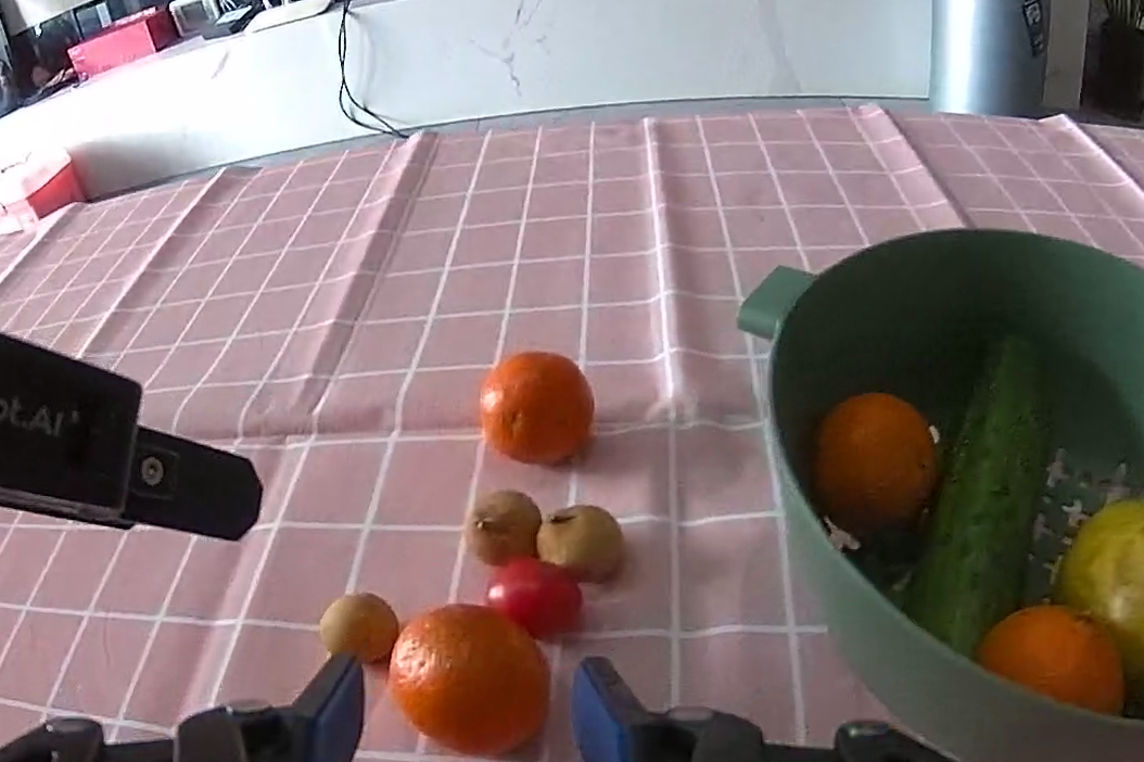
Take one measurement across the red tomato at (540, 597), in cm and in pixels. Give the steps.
True size ≈ 3.1 cm
Endpoints: (499, 567), (578, 625)
Size in pixels = √((578 − 499)² + (625 − 567)²) = 98 px
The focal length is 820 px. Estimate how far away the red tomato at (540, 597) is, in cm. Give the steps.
Distance = focal length × true size / size in pixels = 820 × 3.1 / 98 = 25.9 cm
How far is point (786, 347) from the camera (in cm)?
22.0
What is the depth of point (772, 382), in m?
0.206
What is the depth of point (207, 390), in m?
0.393
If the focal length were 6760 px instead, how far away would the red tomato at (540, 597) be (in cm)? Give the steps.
Distance = focal length × true size / size in pixels = 6760 × 3.1 / 98 = 213.8 cm
